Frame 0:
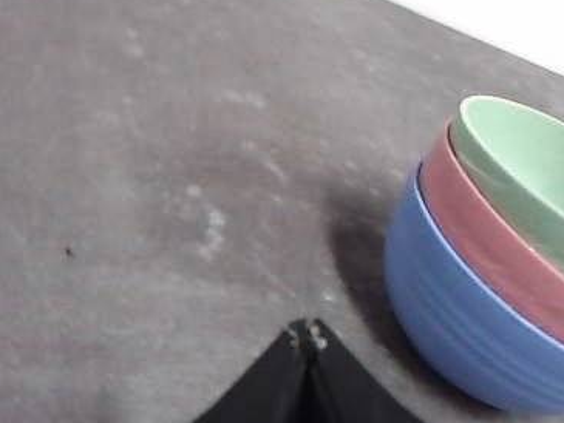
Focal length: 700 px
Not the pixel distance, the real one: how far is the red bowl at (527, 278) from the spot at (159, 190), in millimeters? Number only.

181

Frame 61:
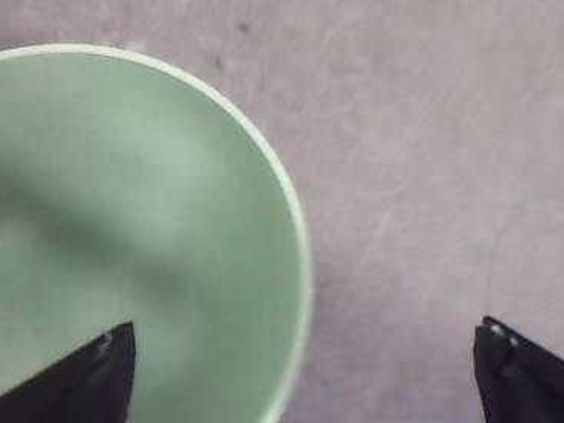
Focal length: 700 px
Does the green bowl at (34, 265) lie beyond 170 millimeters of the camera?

Yes

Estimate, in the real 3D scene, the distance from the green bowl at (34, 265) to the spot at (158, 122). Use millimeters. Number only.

91

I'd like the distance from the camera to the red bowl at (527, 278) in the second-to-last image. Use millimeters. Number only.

268

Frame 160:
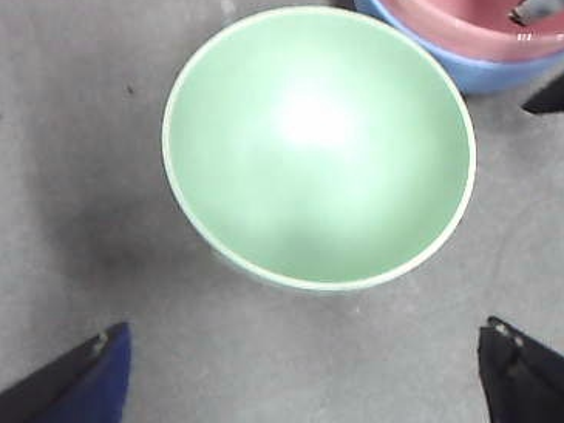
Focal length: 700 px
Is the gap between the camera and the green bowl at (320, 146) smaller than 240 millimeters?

No

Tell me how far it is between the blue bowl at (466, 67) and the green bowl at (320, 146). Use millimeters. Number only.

90

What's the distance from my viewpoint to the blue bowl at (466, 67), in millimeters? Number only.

358

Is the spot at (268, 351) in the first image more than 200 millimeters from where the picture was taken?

No

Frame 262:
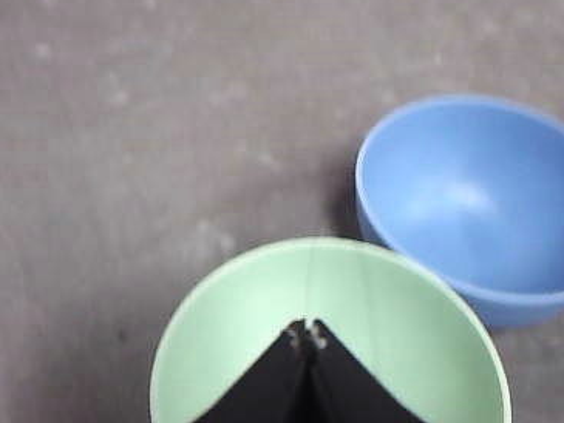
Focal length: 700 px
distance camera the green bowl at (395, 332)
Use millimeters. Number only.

344

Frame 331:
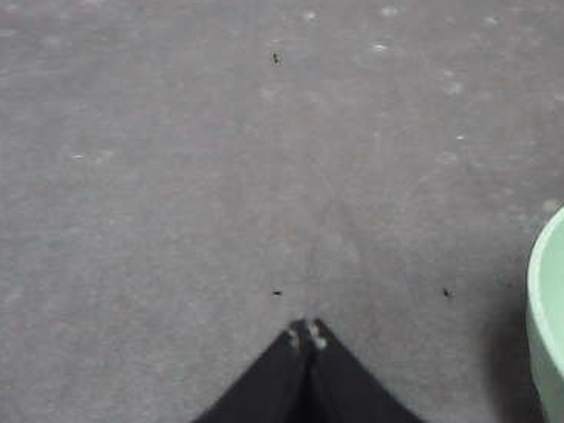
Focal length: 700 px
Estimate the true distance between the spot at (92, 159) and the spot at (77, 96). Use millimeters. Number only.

85

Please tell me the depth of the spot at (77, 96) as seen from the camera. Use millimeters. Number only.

475

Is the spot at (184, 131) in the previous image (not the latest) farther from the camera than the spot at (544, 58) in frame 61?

Yes

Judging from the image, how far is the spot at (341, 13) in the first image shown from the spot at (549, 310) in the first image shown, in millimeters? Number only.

518

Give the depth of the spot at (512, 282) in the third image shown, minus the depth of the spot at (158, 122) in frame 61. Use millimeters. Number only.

136

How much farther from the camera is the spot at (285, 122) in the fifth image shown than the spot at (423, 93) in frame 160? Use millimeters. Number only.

78

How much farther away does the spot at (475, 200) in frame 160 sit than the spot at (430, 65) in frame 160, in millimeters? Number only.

60

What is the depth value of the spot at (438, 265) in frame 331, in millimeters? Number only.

321

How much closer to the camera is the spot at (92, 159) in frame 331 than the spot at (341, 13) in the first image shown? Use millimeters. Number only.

314

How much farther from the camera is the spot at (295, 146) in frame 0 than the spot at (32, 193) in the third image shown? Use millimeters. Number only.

70

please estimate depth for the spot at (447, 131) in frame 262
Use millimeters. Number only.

433

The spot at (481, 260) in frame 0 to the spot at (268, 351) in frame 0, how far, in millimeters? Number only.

181

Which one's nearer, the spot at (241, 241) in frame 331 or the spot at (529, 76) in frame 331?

spot at (241, 241) in frame 331

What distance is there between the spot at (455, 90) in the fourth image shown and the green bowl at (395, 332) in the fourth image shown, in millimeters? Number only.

261

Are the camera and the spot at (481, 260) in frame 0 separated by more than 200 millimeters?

Yes

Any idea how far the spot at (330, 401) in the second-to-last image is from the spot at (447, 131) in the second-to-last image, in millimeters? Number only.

357

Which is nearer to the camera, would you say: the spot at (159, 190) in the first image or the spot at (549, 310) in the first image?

spot at (549, 310) in the first image

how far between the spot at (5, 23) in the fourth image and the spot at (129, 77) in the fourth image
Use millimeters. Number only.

118

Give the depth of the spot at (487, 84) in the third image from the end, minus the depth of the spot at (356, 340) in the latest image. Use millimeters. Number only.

86

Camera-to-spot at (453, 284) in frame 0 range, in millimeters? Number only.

288

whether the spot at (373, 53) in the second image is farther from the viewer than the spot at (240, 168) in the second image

Yes

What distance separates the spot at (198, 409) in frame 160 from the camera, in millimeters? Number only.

355

